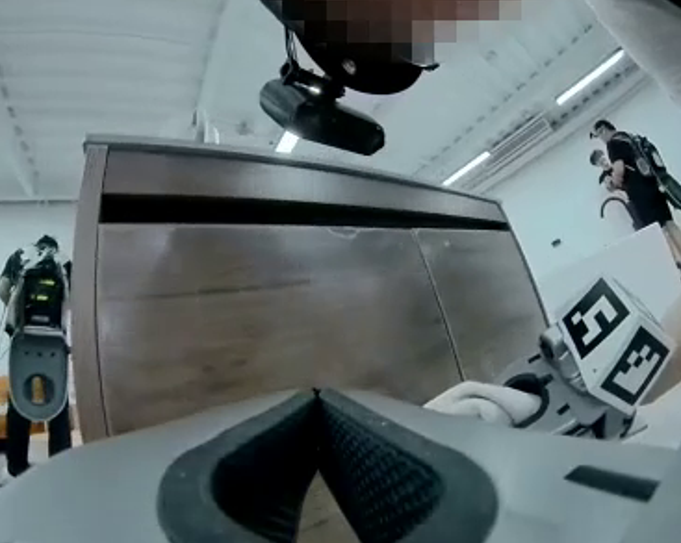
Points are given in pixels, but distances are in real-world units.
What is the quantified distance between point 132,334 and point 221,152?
0.21m

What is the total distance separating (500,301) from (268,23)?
8.826ft

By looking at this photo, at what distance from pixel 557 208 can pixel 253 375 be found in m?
5.92

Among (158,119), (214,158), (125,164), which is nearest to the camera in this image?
(125,164)

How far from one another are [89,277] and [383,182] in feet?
1.29

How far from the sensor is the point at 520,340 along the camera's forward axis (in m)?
0.51

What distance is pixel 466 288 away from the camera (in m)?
0.45

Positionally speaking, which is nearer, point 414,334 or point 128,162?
point 128,162

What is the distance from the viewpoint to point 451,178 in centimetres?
470.6

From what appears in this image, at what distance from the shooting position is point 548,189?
14.630 feet

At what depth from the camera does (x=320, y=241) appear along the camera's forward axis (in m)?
0.32

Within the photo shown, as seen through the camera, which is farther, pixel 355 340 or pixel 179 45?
pixel 179 45

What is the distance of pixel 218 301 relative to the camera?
0.752ft

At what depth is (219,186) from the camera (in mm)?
268

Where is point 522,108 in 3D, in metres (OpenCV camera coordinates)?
(2.758, -2.370, 3.442)

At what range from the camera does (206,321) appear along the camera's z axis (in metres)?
0.22

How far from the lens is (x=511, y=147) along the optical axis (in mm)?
4346

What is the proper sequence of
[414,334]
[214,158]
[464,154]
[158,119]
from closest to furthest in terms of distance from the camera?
[214,158] < [414,334] < [158,119] < [464,154]

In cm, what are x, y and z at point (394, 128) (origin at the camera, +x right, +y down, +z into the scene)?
(77.9, -198.5, 362.4)

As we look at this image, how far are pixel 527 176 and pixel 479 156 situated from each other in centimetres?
132.2

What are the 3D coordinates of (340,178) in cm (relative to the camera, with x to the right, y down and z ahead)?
(0.1, -12.8, 37.5)

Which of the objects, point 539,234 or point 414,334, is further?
point 539,234

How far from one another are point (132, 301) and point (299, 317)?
0.489ft
